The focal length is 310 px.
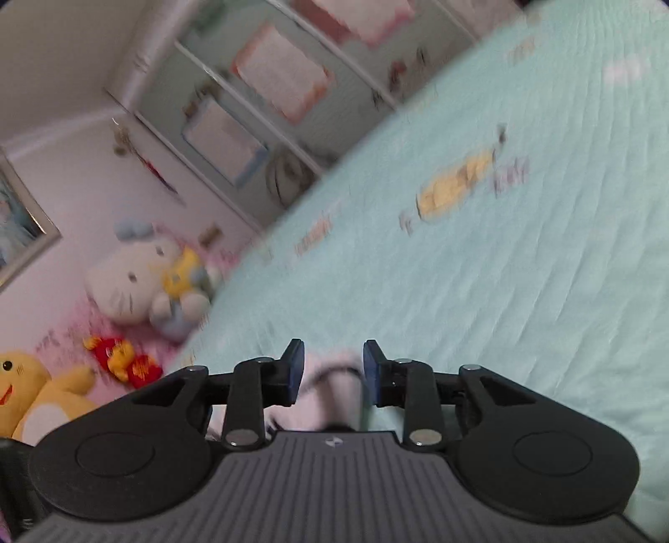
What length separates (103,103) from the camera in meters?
1.770

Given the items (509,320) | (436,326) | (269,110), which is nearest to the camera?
(509,320)

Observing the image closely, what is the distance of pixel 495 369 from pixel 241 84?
226.3 centimetres

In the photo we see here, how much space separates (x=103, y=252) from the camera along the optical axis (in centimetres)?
136.6

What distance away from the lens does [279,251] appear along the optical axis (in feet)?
2.473

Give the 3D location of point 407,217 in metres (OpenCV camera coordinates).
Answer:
(0.069, -0.054, 0.293)

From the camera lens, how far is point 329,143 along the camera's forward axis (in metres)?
1.974

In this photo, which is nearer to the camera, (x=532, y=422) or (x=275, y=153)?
(x=532, y=422)

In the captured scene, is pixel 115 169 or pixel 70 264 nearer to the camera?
pixel 70 264

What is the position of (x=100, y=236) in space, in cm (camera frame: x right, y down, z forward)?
(-133.8, -21.0, 139.3)

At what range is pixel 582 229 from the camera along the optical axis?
0.114 metres

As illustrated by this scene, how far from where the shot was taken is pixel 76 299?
40.78 inches

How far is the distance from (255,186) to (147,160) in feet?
2.790

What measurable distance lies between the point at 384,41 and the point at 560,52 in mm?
1655

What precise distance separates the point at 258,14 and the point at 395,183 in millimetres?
1995

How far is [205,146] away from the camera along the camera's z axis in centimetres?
208.4

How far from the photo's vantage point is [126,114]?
1.919 m

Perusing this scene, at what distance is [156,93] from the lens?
185.7cm

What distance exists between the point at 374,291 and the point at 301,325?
3.96 inches

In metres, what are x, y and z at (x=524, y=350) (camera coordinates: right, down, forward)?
(0.074, 0.031, 0.105)

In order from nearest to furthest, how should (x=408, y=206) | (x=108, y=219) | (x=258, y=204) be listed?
(x=408, y=206) < (x=108, y=219) < (x=258, y=204)

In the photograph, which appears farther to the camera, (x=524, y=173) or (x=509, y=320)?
(x=524, y=173)

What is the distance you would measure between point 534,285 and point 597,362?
0.175 feet
